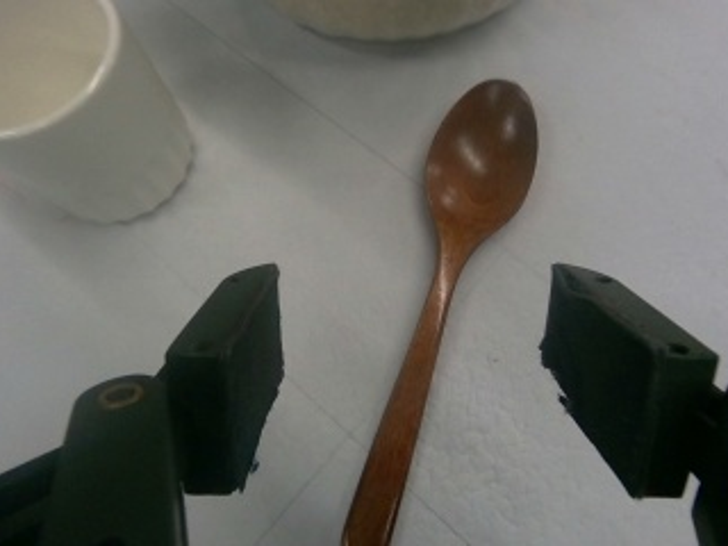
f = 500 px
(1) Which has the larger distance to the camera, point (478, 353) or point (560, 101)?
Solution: point (560, 101)
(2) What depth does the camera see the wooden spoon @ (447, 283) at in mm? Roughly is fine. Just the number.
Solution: 182
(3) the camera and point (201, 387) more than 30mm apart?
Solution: Yes
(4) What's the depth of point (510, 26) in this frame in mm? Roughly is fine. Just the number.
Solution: 223
